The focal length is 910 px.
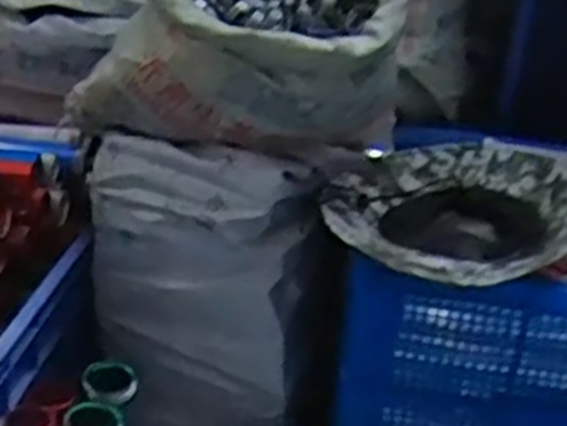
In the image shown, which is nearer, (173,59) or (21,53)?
(173,59)

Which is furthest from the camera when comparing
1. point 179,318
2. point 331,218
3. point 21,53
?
point 21,53

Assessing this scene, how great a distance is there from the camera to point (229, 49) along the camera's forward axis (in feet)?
3.67

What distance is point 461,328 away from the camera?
1.14 m

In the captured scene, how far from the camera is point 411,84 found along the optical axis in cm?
143.2

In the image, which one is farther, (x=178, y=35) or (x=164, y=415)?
(x=164, y=415)

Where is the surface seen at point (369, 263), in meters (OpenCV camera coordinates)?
(0.103, 0.061, 1.117)

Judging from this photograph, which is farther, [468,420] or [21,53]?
[21,53]

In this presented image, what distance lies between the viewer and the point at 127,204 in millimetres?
1237

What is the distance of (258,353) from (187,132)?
0.32 meters

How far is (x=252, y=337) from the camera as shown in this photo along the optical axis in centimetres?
124.6

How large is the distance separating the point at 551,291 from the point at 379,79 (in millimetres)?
347

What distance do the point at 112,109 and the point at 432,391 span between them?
56.2cm

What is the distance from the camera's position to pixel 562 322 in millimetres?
1098

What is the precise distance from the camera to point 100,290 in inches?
50.14

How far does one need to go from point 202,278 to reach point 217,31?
336mm

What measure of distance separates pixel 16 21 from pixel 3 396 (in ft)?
2.18

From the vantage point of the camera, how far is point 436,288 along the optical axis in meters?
1.10

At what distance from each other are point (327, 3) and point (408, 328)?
484 mm

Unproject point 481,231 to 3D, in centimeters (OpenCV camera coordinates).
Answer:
(23.7, 2.2, 112.8)

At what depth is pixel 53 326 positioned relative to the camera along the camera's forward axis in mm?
1160

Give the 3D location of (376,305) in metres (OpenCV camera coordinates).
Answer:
(0.114, 0.114, 1.151)

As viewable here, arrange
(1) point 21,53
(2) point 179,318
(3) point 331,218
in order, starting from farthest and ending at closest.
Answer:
(1) point 21,53 → (2) point 179,318 → (3) point 331,218
